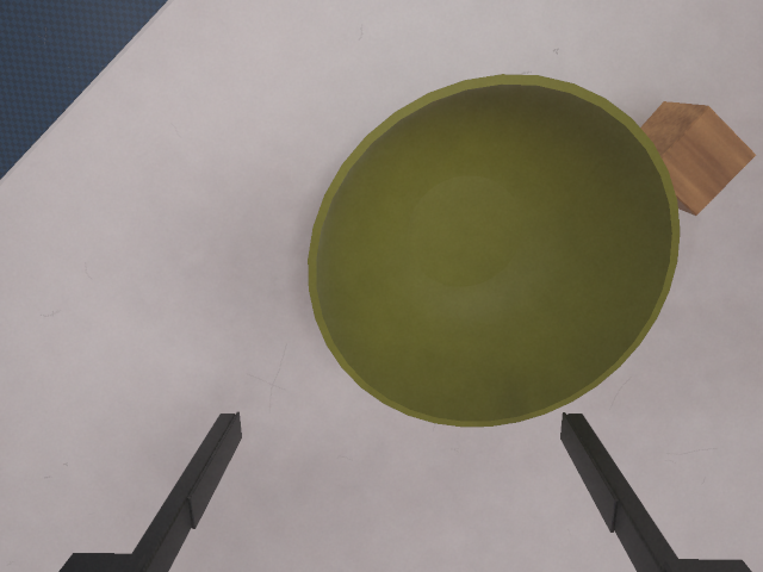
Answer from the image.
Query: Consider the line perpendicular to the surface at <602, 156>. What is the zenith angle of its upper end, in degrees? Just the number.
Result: 64
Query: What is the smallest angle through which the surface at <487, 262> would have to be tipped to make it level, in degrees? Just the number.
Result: 0
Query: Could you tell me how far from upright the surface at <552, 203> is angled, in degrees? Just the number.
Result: 50
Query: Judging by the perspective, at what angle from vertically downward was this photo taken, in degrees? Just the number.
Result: 23
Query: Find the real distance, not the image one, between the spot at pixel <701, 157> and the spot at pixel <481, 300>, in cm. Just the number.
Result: 10.8
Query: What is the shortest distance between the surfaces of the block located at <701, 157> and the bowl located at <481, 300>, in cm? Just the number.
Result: 1.1
